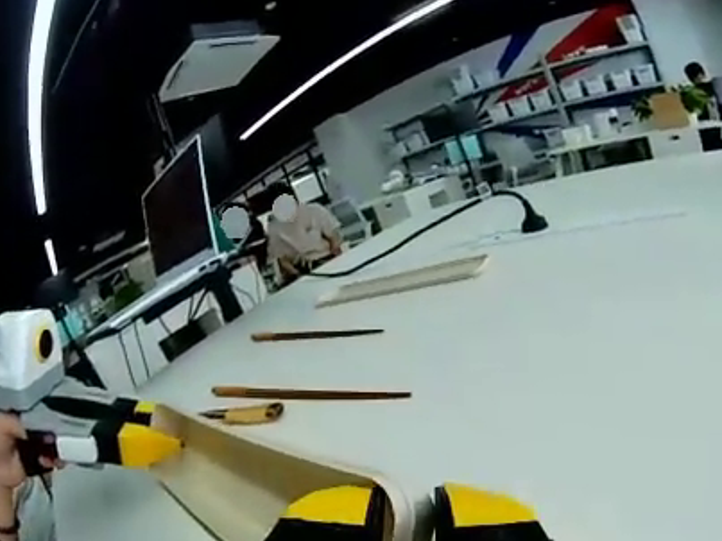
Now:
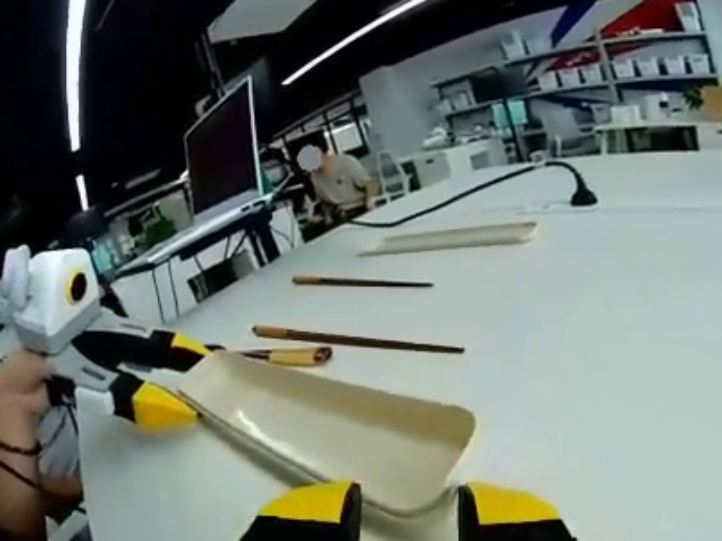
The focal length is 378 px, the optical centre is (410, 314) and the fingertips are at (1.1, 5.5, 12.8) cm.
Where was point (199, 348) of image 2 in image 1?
[162, 411]
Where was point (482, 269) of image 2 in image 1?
[433, 309]
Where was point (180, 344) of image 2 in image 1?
[143, 410]
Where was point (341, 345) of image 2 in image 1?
[293, 400]
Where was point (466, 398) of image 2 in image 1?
[420, 442]
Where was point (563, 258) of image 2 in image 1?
[516, 287]
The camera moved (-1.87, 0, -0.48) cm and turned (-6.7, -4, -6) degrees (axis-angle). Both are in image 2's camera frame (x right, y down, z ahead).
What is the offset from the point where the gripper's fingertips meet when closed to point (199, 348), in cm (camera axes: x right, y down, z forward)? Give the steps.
Match in image 1: (162, 411)
Lens distortion: too large to triangulate
Depth by eye ≈ 28.0 cm
Right of the camera ≈ -17.6 cm
Down from the camera ≈ 2.8 cm
From the fingertips = (right, down, depth) − fingertips = (-17.6, 2.8, 28.0) − (1.1, 5.5, 12.8) = (-18.7, -2.7, 15.2) cm
If I closed now, would that point be between the fingertips? no
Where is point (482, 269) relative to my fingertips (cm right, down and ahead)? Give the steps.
Match in image 1: (433, 309)
Lens distortion: too large to triangulate
Depth by eye ≈ 34.3 cm
Right of the camera ≈ 6.7 cm
Down from the camera ≈ -4.2 cm
From the fingertips = (right, down, depth) − fingertips = (6.7, -4.2, 34.3) − (1.1, 5.5, 12.8) = (5.6, -9.7, 21.5) cm
If I closed now, would that point be between the fingertips? no
